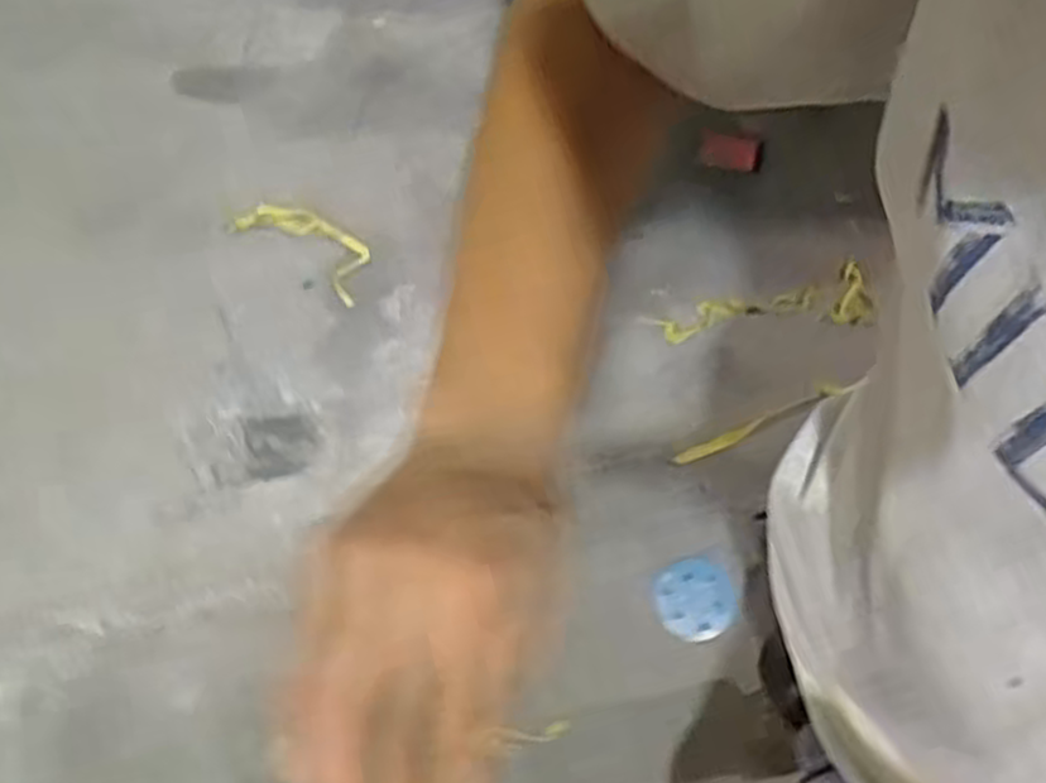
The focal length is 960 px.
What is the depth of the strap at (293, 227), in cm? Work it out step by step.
Edge pixels: (232, 221), (354, 303)
True size ~ 27.8 cm
Apparent size = sqrt((354 - 232)**2 + (303 - 221)**2) = 147 px
Distance = focal length * true size / apparent size = 960 * 27.8 / 147 = 181.6 cm
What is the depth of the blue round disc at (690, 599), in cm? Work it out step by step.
Edge pixels: (654, 600), (738, 600)
True size ~ 12.5 cm
Apparent size = 738 - 654 = 84 px
Distance = focal length * true size / apparent size = 960 * 12.5 / 84 = 142.9 cm
